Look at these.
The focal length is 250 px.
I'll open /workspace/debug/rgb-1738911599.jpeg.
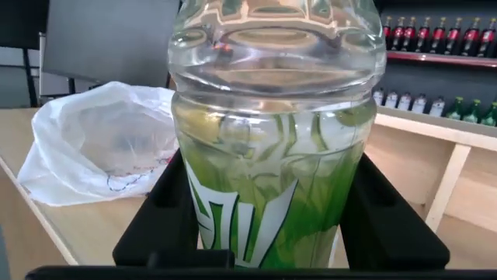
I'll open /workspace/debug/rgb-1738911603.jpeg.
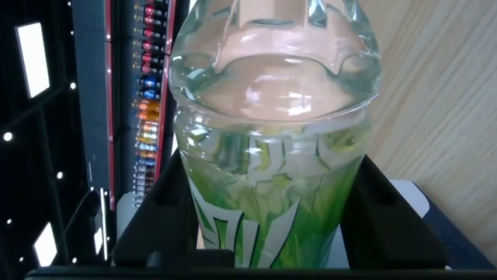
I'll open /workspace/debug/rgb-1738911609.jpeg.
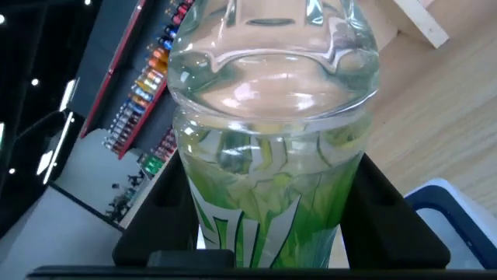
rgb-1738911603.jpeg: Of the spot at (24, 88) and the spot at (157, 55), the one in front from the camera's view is the spot at (157, 55).
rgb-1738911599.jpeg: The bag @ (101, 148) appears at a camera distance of 22 inches.
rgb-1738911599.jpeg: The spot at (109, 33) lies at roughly 35 inches from the camera.
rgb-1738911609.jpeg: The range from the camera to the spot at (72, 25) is 116 inches.
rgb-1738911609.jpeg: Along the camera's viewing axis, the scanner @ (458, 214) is 6 inches out.
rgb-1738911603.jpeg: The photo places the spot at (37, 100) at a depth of 104 inches.
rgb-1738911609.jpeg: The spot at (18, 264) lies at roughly 27 inches from the camera.
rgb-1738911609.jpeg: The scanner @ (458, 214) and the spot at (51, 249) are 35 inches apart.
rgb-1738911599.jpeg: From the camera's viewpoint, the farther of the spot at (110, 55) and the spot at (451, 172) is the spot at (110, 55).
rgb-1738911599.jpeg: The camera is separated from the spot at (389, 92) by 73 inches.
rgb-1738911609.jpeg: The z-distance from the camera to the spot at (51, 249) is 27 inches.
